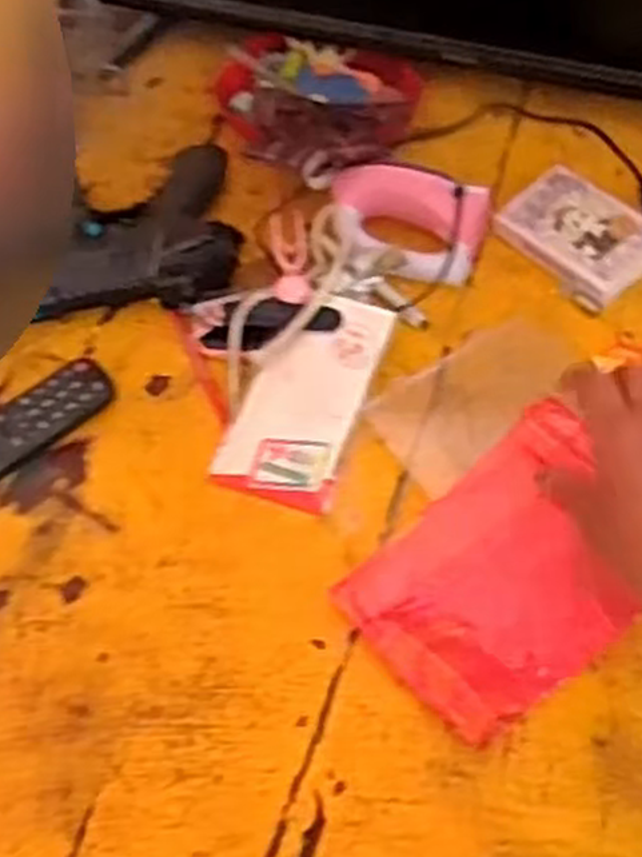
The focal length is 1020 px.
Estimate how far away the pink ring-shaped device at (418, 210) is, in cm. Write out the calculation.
Opposite edges: (335, 223), (488, 223)
Physical size: about 11.3 cm
Size in pixels = 488 - 335 = 153 px
Distance = focal length * physical size / size in pixels = 1020 * 11.3 / 153 = 75.3 cm
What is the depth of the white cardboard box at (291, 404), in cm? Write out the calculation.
Opposite edges: (345, 297), (263, 496)
Physical size: about 14.4 cm
Size in pixels = sqrt((345 - 263)^2 + (496 - 297)^2) = 215 px
Distance = focal length * physical size / size in pixels = 1020 * 14.4 / 215 = 68.3 cm
